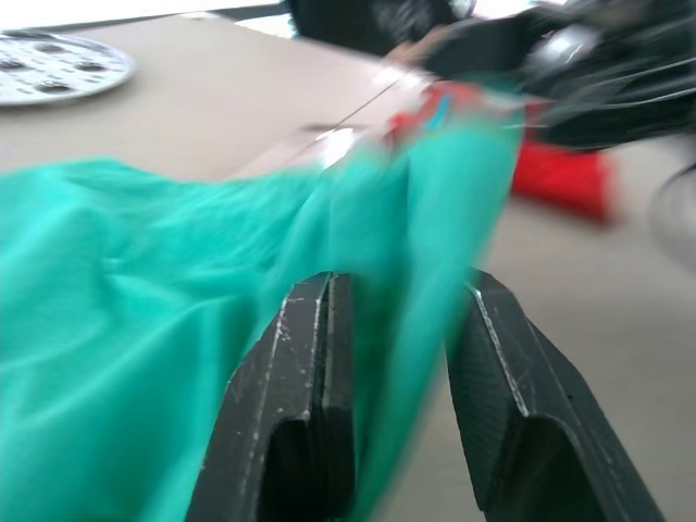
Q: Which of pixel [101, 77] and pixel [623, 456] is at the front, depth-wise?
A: That's pixel [623, 456].
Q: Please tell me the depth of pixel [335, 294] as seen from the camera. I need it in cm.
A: 7.7 centimetres, roughly.
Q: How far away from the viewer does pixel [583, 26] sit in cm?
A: Roughly 17.9 centimetres from the viewpoint.
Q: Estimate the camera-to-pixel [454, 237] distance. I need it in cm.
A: Pixel [454, 237] sits about 8.0 centimetres away.
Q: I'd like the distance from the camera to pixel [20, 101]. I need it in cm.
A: It's 36.1 centimetres away.
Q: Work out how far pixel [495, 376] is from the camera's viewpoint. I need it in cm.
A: It's 6.3 centimetres away.
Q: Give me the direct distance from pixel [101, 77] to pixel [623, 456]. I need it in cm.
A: The distance is about 51.3 centimetres.
